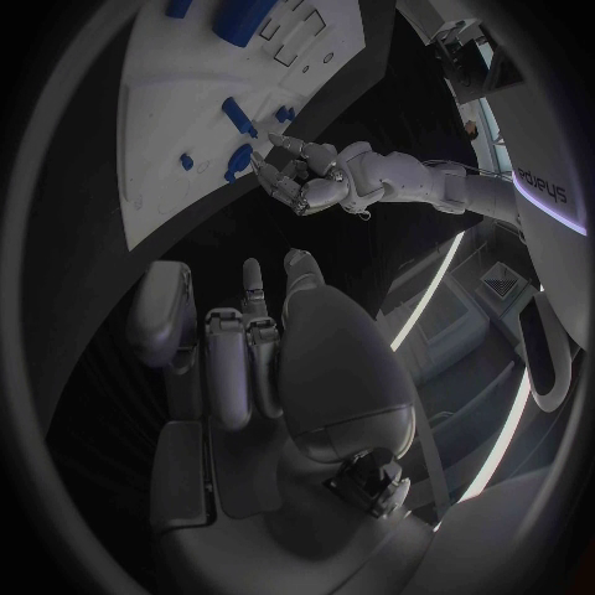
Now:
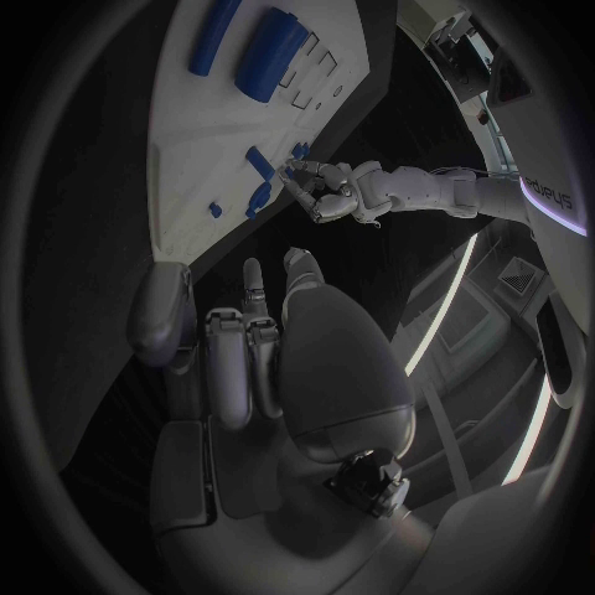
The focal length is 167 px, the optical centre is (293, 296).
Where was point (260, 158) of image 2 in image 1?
[239, 112]
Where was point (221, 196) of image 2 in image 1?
[196, 149]
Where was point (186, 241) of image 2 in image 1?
[157, 196]
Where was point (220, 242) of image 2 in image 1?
[196, 205]
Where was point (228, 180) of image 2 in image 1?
[203, 132]
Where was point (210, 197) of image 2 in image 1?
[182, 148]
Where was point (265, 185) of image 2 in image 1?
[246, 147]
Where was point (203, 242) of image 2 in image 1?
[177, 201]
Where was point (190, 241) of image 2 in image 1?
[162, 197]
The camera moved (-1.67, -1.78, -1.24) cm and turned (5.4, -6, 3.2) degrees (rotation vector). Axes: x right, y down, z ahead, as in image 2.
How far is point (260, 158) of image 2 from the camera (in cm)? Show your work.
Match in image 1: (239, 112)
Lens distortion: too large to triangulate
Depth by eye ≈ 16.7 cm
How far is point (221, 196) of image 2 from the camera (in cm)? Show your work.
Match in image 1: (196, 149)
Lens distortion: too large to triangulate
Depth by eye ≈ 18.9 cm
